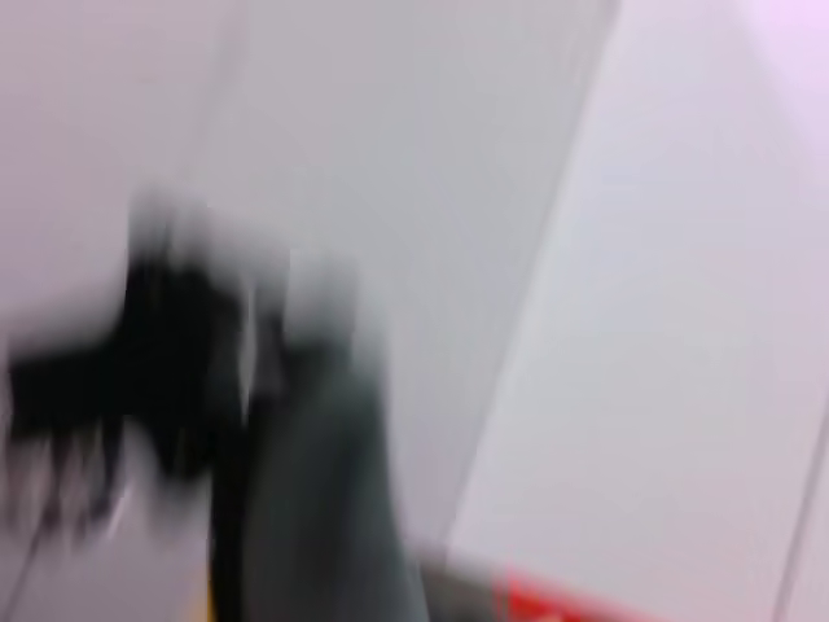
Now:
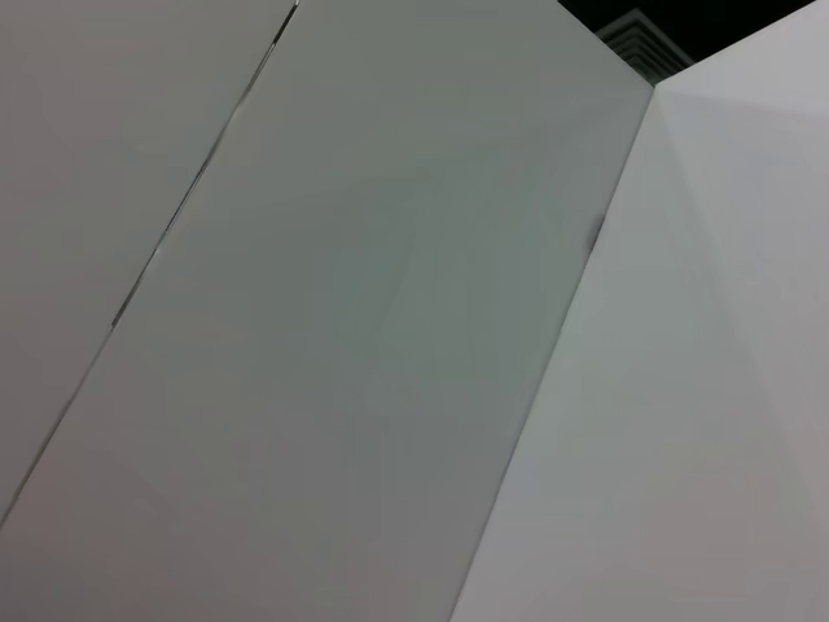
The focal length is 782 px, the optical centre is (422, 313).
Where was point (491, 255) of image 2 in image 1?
[527, 19]
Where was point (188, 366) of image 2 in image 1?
[287, 108]
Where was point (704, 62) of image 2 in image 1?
out of view
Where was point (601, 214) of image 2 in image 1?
out of view
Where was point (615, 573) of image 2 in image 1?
[653, 260]
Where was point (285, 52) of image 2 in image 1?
out of view
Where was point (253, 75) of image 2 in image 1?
out of view
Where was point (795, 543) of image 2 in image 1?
[808, 197]
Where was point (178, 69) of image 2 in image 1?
out of view
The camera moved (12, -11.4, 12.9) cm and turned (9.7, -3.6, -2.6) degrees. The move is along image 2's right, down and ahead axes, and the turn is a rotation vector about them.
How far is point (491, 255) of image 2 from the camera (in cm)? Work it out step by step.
Match in image 1: (527, 19)
Lens distortion: small
Without the rotation = (527, 19) rotated by (-9.7, 3.6, 2.6) degrees = (581, 166)
Shift in x = 581 − 491 = 90 px
Pixels from centre = 581 − 422 = 159 px
Depth = (focal length × move right − pixels from centre × move ahead) ÷ shift = (782 × 12 − 159 × 12.9) ÷ 90 = (9384 − 2051.1) ÷ 90 = 7332.9 ÷ 90 = 81.5 cm
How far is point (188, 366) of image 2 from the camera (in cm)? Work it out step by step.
Match in image 1: (287, 108)
Lens distortion: small
Without the rotation = (287, 108) rotated by (-9.7, 3.6, 2.6) degrees = (347, 241)
Shift in x = 347 − 188 = 159 px
Pixels from centre = 347 − 422 = -75 px
Depth = (focal length × move right − pixels from centre × move ahead) ÷ shift = (782 × 12 − (-75) × 12.9) ÷ 159 = (9384 − (-967.5)) ÷ 159 = 10351.5 ÷ 159 = 65.1 cm
